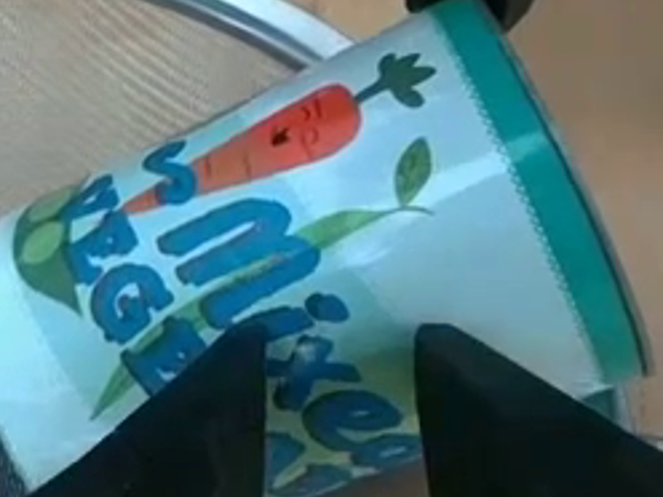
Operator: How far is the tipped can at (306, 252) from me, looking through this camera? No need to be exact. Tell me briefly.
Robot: Relative to the camera, the tipped can at (306, 252) sits at a depth of 110 mm.
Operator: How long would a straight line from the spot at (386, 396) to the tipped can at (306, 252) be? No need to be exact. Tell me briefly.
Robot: Between the spot at (386, 396) and the tipped can at (306, 252), the distance is 23 mm.
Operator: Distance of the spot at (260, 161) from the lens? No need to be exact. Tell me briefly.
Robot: The spot at (260, 161) appears at a camera distance of 115 mm.
